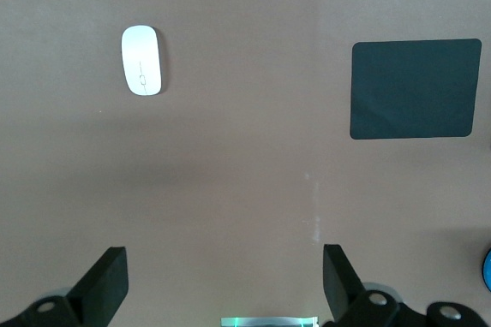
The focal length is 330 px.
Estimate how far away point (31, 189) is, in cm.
61.0
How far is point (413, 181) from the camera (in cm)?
58.8
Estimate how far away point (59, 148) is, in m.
0.590
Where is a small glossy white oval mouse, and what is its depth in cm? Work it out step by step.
Position in the image: (139, 40)
Opposite edges: (137, 25), (144, 95)
Apparent span = √((144 - 137)² + (95 - 25)²) = 70 px
True span ≈ 11.4 cm
Distance = focal length × true span / apparent span = 330 × 11.4 / 70 = 53.7 cm
